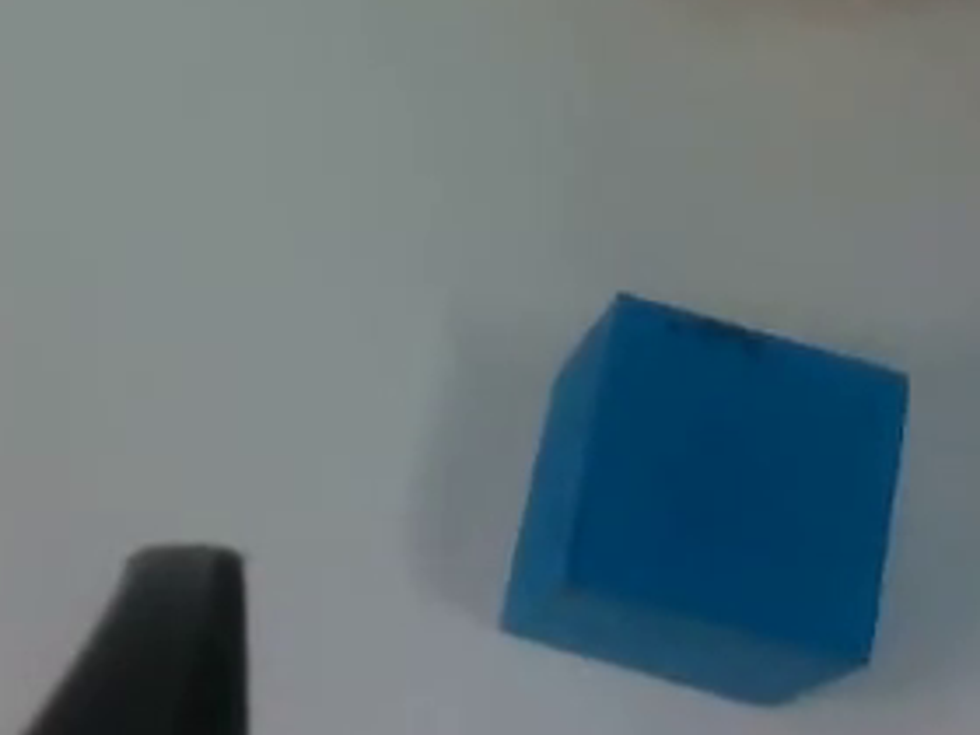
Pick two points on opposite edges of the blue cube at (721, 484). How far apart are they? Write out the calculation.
Actual size ≈ 6.1 cm
Opposite edges: (668, 677), (763, 333)
Apparent size = √((763 - 668)² + (677 - 333)²) = 357 px
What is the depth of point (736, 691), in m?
0.36
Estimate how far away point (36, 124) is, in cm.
39.6
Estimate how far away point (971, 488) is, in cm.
38.7
